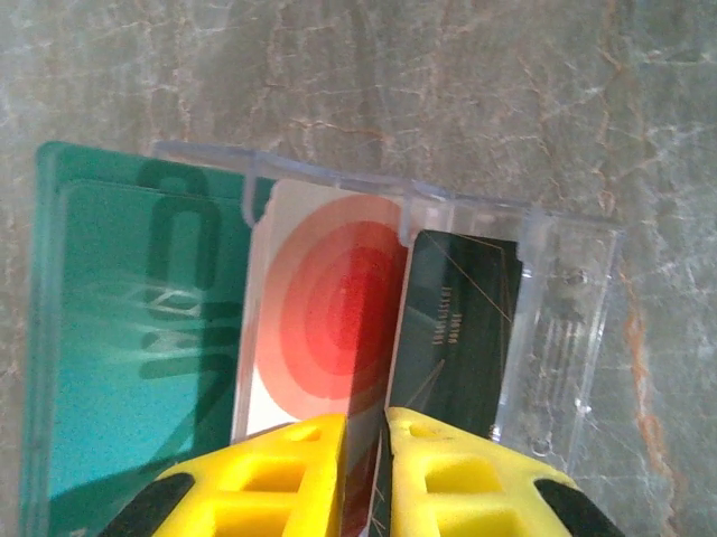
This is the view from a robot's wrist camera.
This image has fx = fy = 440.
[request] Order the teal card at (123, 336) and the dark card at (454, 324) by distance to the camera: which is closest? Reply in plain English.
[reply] It's the teal card.
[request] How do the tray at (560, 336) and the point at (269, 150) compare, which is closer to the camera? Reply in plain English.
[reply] the tray at (560, 336)
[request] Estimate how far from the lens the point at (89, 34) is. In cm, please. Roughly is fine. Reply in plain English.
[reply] Maybe 22 cm.
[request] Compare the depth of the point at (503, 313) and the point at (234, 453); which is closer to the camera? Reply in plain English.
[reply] Going with the point at (234, 453).
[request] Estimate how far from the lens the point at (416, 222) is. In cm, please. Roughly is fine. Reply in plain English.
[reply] Somewhere near 11 cm.
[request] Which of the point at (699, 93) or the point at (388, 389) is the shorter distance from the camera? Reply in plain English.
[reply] The point at (388, 389).
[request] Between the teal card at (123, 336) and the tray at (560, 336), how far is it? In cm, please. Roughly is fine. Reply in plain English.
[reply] Roughly 14 cm in a straight line.
